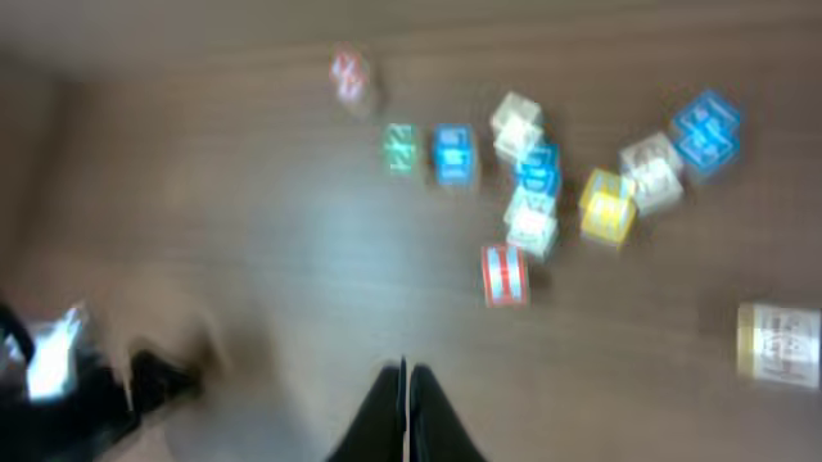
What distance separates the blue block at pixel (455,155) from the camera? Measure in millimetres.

341 millimetres.

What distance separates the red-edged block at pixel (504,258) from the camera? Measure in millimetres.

311 millimetres.

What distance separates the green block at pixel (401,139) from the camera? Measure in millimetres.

363 millimetres.

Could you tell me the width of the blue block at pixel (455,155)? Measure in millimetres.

33 millimetres.

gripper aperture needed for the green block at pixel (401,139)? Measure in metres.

0.032 metres.

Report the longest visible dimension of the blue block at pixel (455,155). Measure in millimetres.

52 millimetres.

